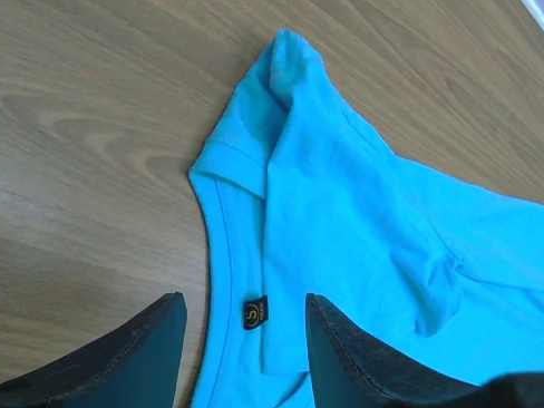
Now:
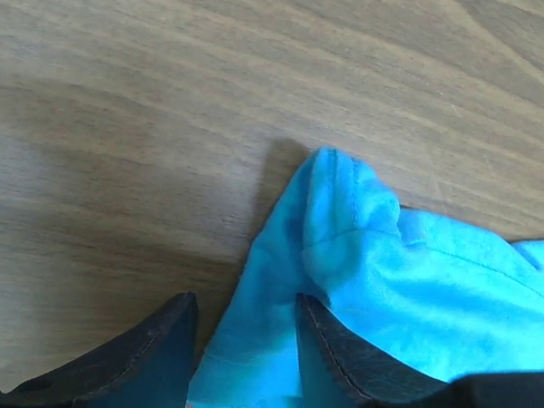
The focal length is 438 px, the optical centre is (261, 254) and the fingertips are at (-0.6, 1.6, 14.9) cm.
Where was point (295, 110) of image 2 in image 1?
[261, 19]
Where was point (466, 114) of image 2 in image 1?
[351, 53]
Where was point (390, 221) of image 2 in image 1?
[325, 85]
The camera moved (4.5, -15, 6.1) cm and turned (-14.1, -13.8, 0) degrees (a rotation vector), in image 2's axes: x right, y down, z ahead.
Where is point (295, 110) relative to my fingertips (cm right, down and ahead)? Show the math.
In image 1: (261, 19)
Lens distortion: small
Corrected for the turn = (261, 19) rotated by (14.1, 13.8, 0) degrees = (380, -157)
Disparity in y = -157 - 110 = -267 px
Pixels from centre = -157 - 254 = -411 px
Depth = (focal length · move down - pixels from centre · move ahead) / disparity = (438 · (-15) - (-411) · 6.1) / (-267) = (-6570 - (-2507.1)) / (-267) = -4062.9 / (-267) = 15.2 cm
Right of the camera = (x - centre x) · depth / focal length = (295 - 261) · 15.2 / 438 = 1.2 cm
Down from the camera = (y - centre y) · depth / focal length = (110 - 254) · 15.2 / 438 = -5.0 cm
Offset = (right, down, depth) - fingertips = (1.2, -5.0, 15.2) - (-0.6, 1.6, 14.9) = (1.8, -6.6, 0.3) cm
Would closing now pinch that exact spot? no
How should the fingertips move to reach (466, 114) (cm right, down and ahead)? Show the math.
In image 1: (351, 53)
Lens distortion: small
Corrected for the turn = (351, 53) rotated by (14.1, 13.8, 0) degrees = (497, -127)
Disparity in y = -127 - 114 = -241 px
Pixels from centre = -127 - 254 = -381 px
Depth = (focal length · move down - pixels from centre · move ahead) / disparity = (438 · (-15) - (-381) · 6.1) / (-241) = (-6570 - (-2324.1)) / (-241) = -4245.9 / (-241) = 17.6 cm
Right of the camera = (x - centre x) · depth / focal length = (466 - 261) · 17.6 / 438 = 8.2 cm
Down from the camera = (y - centre y) · depth / focal length = (114 - 254) · 17.6 / 438 = -5.6 cm
Offset = (right, down, depth) - fingertips = (8.2, -5.6, 17.6) - (-0.6, 1.6, 14.9) = (8.8, -7.2, 2.7) cm
Would closing now pinch that exact spot? no
